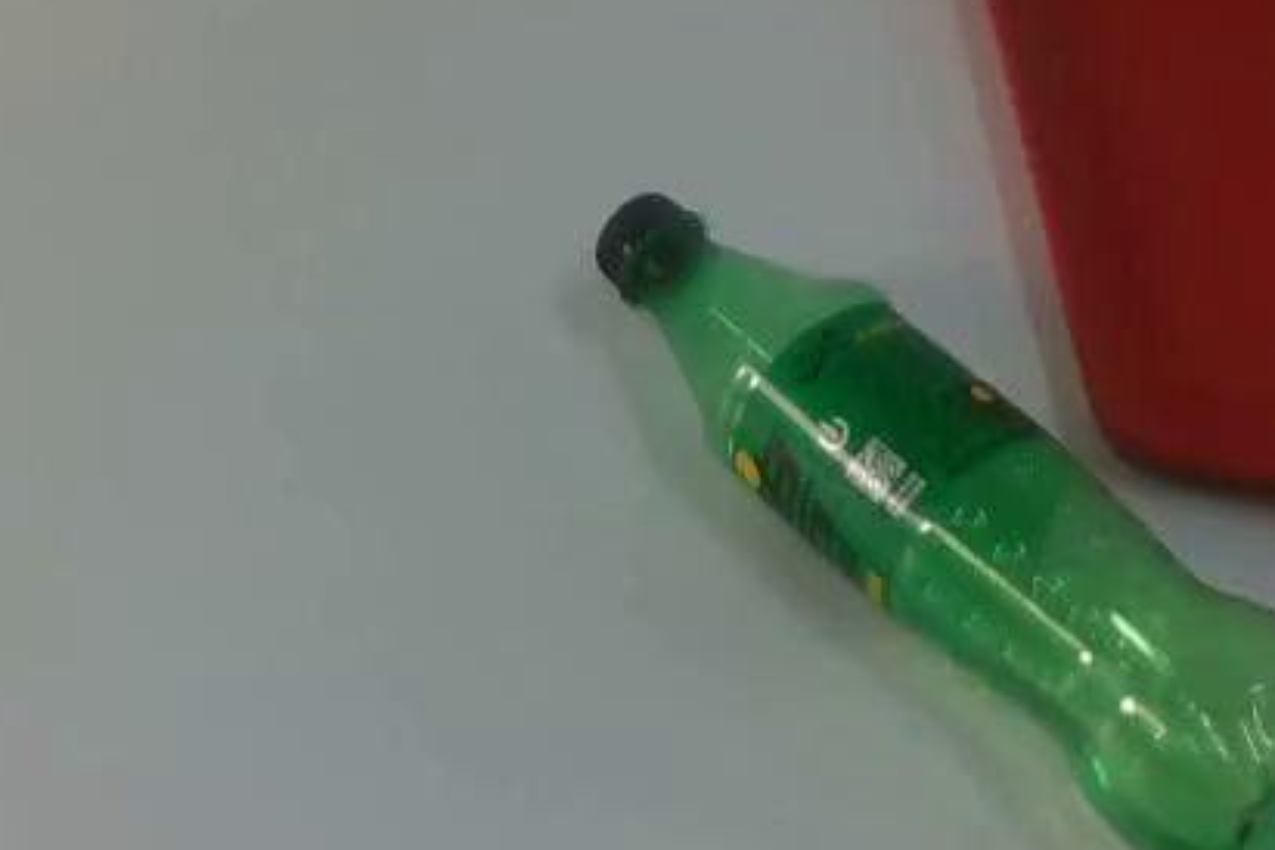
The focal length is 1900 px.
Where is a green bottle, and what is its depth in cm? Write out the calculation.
Location: (1198, 711)
Edges: (881, 605), (1040, 431)
Size in pixels = √((1040 - 881)² + (605 - 431)²) = 236 px
Real size ≈ 5.6 cm
Distance = focal length × real size / size in pixels = 1900 × 5.6 / 236 = 45.1 cm
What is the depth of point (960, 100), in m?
0.627
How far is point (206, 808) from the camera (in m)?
0.465
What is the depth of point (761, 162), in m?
0.612
